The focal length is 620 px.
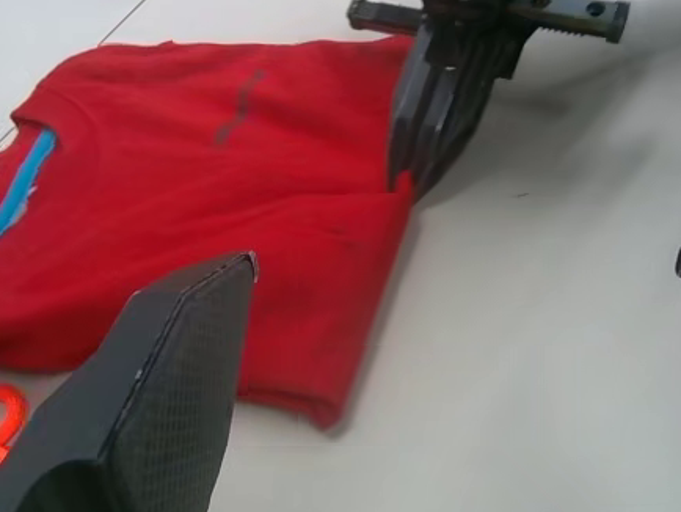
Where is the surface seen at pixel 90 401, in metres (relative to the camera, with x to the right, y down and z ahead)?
(-0.025, 0.015, 0.065)

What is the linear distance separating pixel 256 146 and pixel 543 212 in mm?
135

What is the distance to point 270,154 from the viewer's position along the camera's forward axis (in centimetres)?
27.9

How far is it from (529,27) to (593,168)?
6.1 centimetres

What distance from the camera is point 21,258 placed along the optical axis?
0.262 meters

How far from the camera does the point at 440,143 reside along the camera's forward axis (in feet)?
0.783

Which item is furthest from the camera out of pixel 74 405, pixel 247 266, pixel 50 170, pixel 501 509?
pixel 50 170

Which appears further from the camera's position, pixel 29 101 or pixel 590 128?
pixel 29 101

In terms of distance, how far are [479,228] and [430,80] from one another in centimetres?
6.2

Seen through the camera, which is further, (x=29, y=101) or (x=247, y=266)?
(x=29, y=101)

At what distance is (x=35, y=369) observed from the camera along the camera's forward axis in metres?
0.229

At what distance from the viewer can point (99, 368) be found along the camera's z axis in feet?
0.227

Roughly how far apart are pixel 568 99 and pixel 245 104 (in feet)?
0.523

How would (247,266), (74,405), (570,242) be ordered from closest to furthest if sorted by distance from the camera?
1. (74,405)
2. (247,266)
3. (570,242)

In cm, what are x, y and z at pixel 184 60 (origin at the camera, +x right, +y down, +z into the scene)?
(-9.2, -11.5, 36.6)

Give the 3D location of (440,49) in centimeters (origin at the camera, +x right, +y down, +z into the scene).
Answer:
(3.9, -8.1, 23.5)

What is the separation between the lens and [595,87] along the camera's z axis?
0.902 feet

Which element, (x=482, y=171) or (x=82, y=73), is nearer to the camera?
(x=482, y=171)

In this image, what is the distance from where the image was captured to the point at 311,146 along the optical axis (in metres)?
0.280

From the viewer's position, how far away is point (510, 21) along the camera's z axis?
0.227 metres

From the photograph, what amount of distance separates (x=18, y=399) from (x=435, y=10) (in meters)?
0.201

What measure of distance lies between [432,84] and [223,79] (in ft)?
0.477

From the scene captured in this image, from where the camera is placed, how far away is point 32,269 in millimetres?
251
